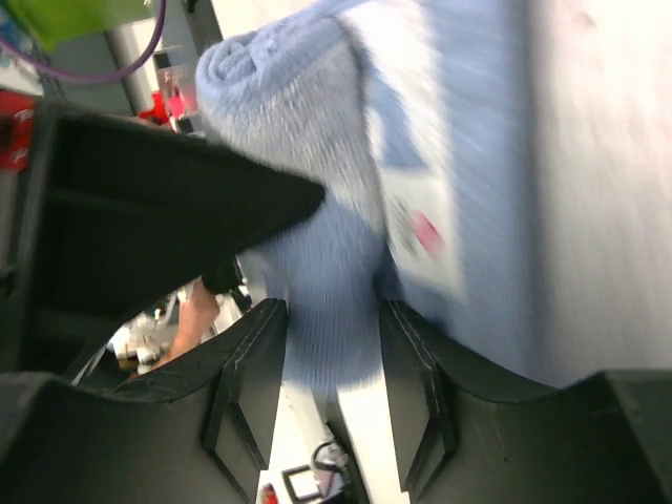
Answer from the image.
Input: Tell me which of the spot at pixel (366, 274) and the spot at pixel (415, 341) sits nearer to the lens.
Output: the spot at pixel (415, 341)
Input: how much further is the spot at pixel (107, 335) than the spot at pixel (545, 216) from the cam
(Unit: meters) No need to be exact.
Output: 0.04 m
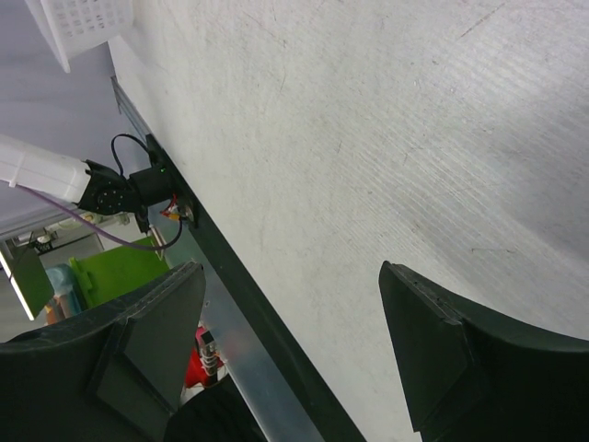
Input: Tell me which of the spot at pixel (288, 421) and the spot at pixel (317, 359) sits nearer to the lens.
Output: the spot at pixel (317, 359)
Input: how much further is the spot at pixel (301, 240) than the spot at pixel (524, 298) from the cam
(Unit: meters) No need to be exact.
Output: 0.16 m
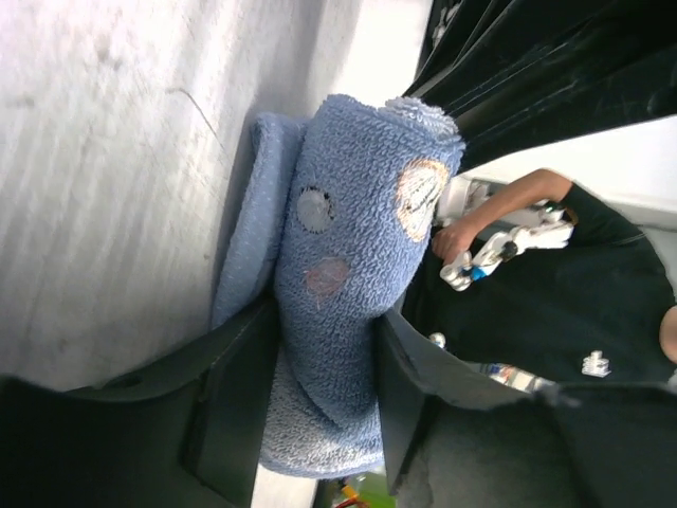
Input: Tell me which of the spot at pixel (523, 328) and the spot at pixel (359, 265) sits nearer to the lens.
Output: the spot at pixel (359, 265)
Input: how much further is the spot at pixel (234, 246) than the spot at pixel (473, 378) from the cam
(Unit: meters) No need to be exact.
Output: 0.04 m
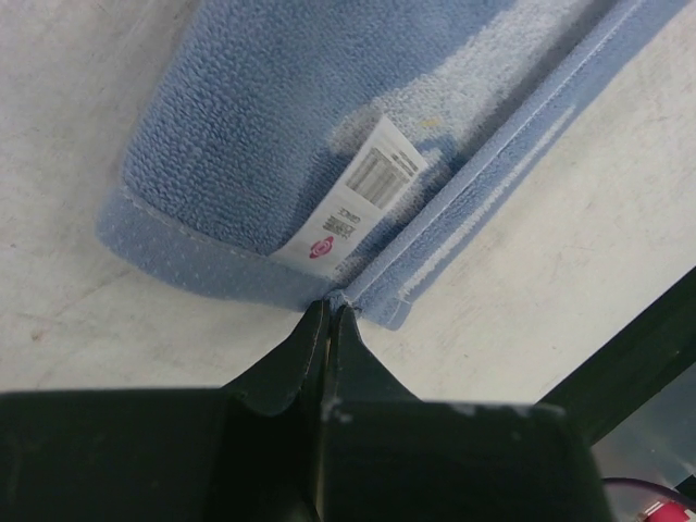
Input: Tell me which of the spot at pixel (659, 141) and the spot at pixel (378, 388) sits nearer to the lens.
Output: the spot at pixel (378, 388)
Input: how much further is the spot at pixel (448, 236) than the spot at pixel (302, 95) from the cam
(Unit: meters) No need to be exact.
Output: 0.05 m
